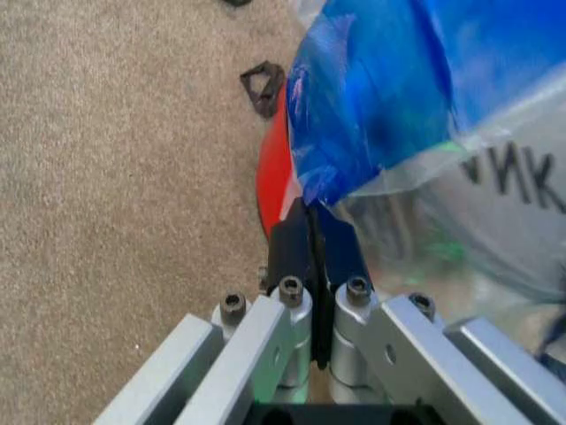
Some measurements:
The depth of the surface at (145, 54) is 352 millimetres.
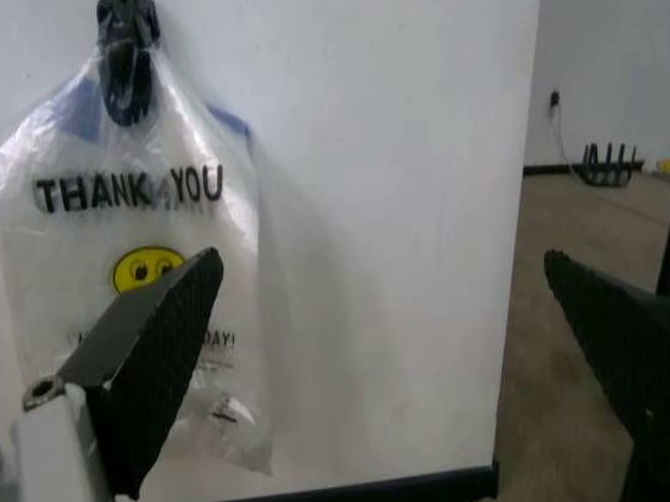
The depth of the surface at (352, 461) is 639 millimetres.
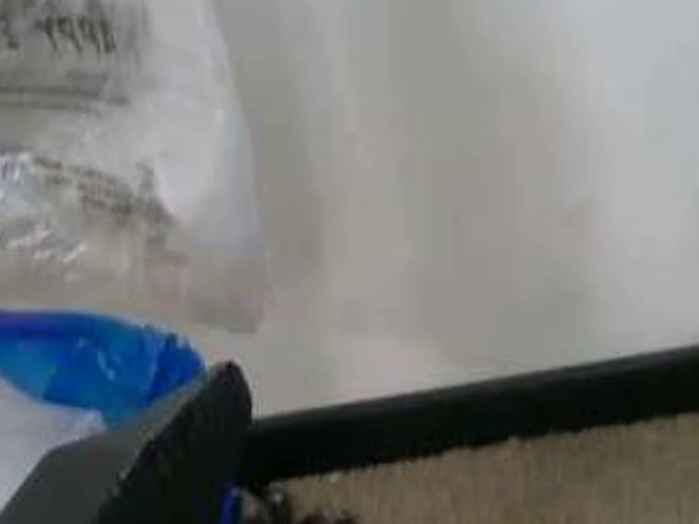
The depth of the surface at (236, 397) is 120 millimetres.
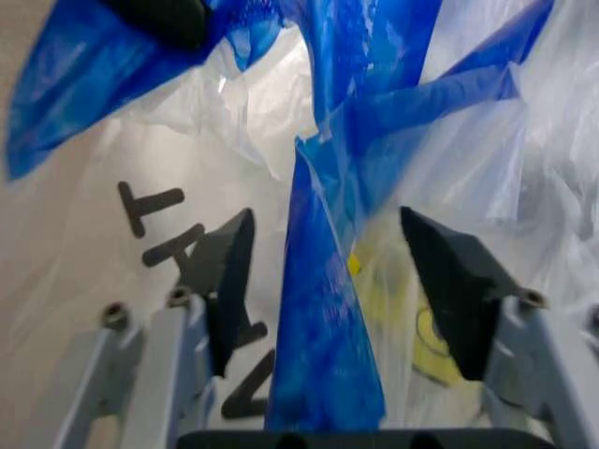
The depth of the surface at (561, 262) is 163 millimetres.
